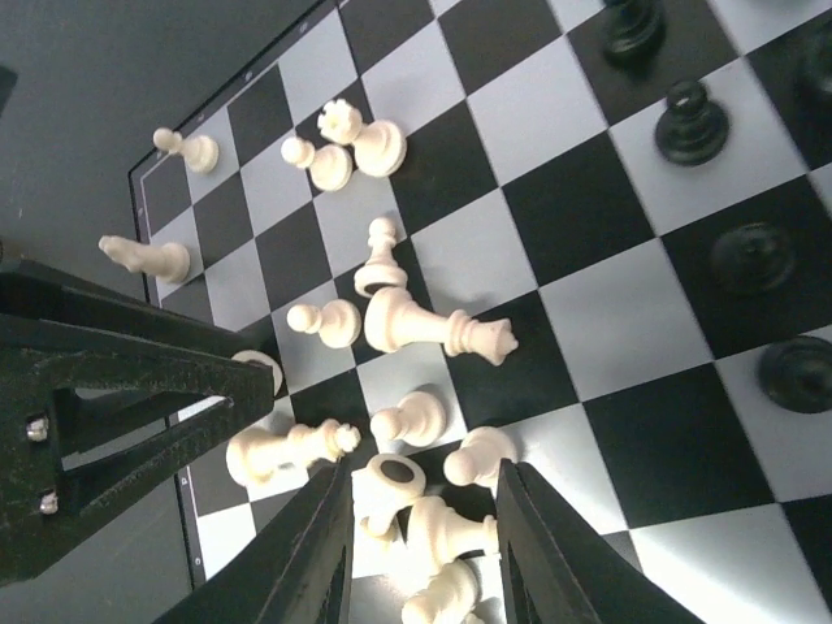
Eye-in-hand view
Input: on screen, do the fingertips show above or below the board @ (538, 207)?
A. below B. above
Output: A
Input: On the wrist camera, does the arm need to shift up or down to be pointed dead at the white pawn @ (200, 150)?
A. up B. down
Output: A
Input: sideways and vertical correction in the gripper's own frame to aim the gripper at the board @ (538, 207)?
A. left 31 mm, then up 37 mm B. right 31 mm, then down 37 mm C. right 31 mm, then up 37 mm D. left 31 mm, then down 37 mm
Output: C
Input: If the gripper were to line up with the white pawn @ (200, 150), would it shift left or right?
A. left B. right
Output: A
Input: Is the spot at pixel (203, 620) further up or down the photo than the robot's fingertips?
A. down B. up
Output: A
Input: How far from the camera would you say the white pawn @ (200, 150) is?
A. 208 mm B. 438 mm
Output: A
